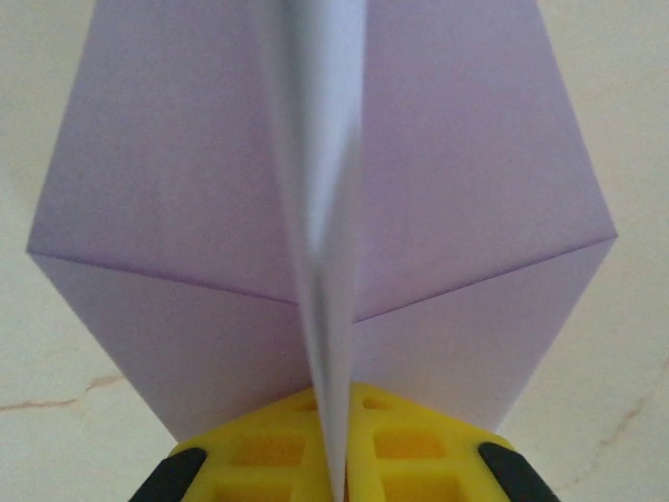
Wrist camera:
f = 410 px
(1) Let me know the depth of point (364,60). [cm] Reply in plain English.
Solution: Point (364,60) lies at roughly 9.5 cm from the camera.
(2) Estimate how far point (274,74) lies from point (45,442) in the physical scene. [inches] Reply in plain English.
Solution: A straight line from point (45,442) to point (274,74) would be 4.3 in long.
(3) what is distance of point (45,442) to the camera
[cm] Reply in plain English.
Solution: From where the picture was taken, point (45,442) is about 10.5 cm away.
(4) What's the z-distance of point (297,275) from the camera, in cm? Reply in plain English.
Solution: The z-distance from the camera to point (297,275) is 10.1 cm.
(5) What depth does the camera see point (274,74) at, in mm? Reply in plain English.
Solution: The range from the camera to point (274,74) is 94 mm.
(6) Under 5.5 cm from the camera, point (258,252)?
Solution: No.
